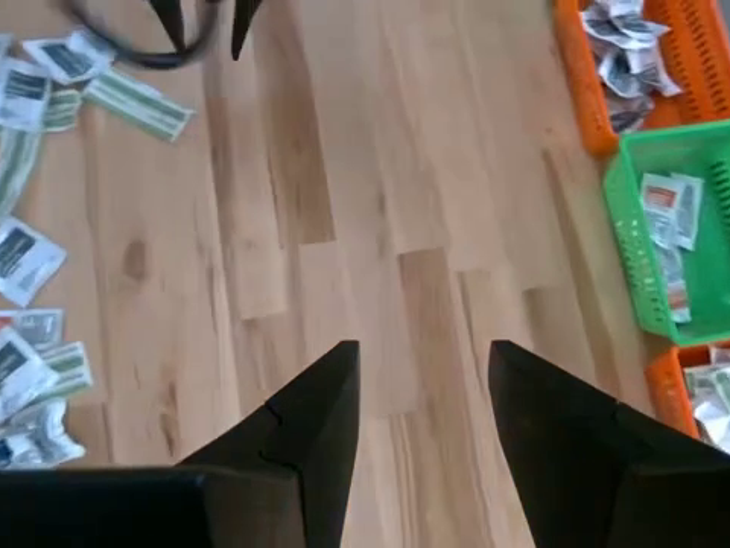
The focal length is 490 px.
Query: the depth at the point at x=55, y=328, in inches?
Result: approximately 14.4 inches
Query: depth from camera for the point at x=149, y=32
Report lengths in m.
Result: approximately 0.416 metres
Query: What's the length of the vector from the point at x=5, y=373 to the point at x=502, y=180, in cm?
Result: approximately 39.6 centimetres
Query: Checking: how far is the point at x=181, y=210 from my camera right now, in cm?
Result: approximately 38.6 centimetres
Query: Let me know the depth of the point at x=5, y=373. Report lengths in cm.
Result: approximately 35.5 centimetres
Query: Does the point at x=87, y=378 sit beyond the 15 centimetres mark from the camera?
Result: yes
